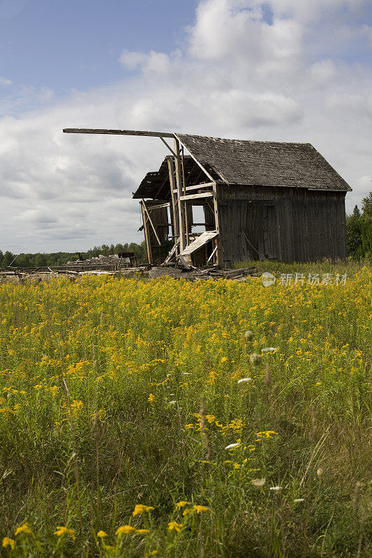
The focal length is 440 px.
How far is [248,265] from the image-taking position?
19516 mm

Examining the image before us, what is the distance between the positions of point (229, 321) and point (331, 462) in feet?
13.3

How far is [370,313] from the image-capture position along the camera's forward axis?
7.24 meters

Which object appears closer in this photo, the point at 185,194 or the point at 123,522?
the point at 123,522

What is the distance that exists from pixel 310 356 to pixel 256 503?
253 cm

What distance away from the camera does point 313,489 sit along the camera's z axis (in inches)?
120

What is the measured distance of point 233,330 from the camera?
630 cm

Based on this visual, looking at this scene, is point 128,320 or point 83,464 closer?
point 83,464

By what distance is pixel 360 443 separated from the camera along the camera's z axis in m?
3.64

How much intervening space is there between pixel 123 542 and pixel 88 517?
532 mm

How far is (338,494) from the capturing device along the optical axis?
301 cm

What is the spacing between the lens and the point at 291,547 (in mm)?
2469

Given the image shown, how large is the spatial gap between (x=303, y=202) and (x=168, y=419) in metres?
20.3

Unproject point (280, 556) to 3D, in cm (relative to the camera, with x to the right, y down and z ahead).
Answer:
(49, 144, 228)

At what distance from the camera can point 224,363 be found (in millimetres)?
4820

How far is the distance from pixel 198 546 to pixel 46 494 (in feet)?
4.05

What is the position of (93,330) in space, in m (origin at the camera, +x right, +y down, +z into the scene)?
(-1.50, 0.84, 7.11)

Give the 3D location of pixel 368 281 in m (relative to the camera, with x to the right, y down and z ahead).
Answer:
(4.58, 0.06, 11.07)

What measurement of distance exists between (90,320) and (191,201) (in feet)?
50.8

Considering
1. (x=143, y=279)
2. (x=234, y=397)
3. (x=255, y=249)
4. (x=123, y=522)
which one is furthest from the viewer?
(x=255, y=249)

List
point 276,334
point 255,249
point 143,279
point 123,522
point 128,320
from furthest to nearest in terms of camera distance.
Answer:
1. point 255,249
2. point 143,279
3. point 128,320
4. point 276,334
5. point 123,522

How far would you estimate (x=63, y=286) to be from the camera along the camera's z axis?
14.1 meters

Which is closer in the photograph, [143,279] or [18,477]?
[18,477]
